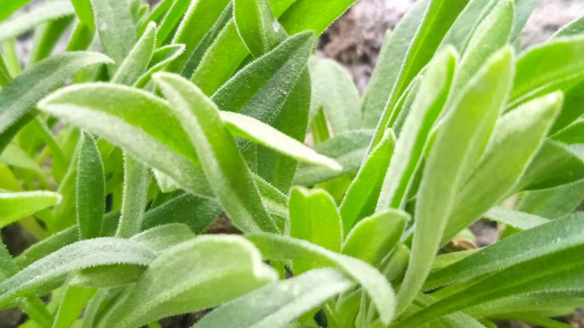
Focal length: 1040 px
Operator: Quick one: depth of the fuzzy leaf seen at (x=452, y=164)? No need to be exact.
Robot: 6 inches
